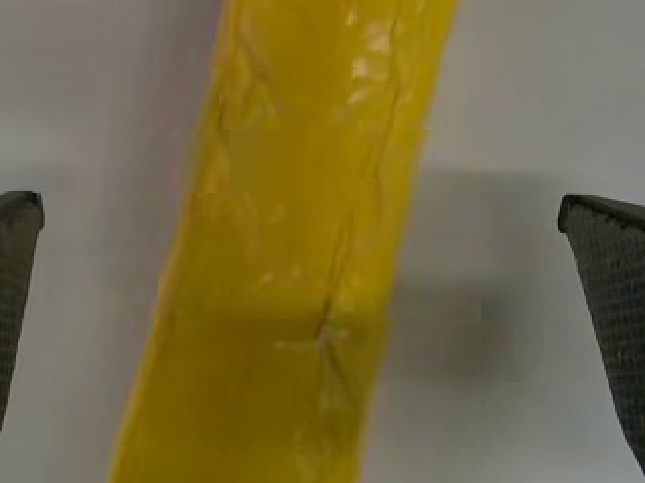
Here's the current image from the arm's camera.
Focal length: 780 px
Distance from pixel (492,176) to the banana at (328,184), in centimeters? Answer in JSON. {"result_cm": 2.9}
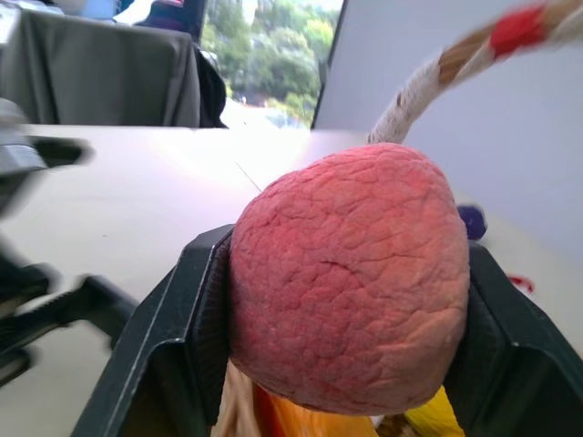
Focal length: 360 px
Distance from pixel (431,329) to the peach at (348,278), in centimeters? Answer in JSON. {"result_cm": 1.6}
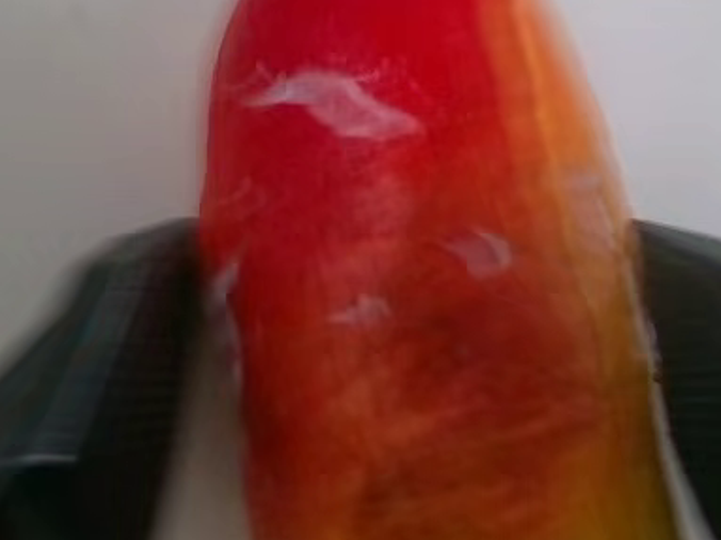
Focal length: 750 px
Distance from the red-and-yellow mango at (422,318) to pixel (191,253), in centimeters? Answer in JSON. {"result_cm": 2.9}
